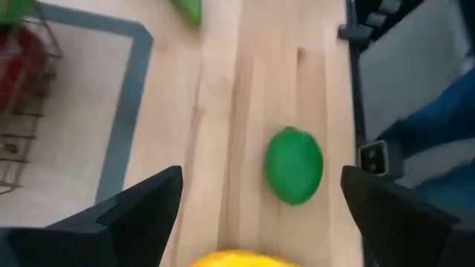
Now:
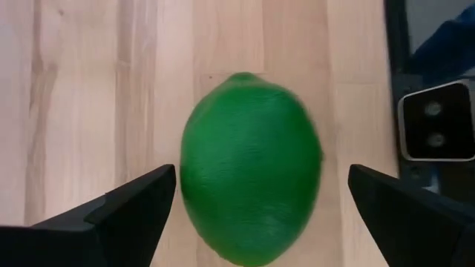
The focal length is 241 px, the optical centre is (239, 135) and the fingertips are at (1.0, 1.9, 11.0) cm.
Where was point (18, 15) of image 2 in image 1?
[190, 86]
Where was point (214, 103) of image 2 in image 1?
[279, 139]
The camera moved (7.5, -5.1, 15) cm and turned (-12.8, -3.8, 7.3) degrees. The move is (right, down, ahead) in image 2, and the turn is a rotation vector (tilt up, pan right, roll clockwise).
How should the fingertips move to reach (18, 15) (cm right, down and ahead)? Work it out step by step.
Match in image 1: (190, 86)
Lens distortion: small
Corrected for the turn = (190, 86) rotated by (12.8, 3.8, -7.3) degrees = (194, 34)
Disparity in x = 194 − 18 = 176 px
Pixels from centre = 194 − 239 = -45 px
Depth = (focal length × move right − pixels from centre × move ahead) / disparity = (241 × 7.5 − (-45) × 15) / 176 = (1807.5 − (-675)) / 176 = 2482.5 / 176 = 14.1 cm
Right of the camera = (x − centre x) × depth / focal length = (18 − 239) × 14.1 / 241 = -12.9 cm
Down from the camera = (y − centre y) × depth / focal length = (15 − 135) × 14.1 / 241 = -7.0 cm
Offset = (right, down, depth) − fingertips = (-12.9, -7.0, 14.1) − (1.0, 1.9, 11.0) = (-13.9, -8.9, 3.1) cm
Would closing now pinch that exact spot? no
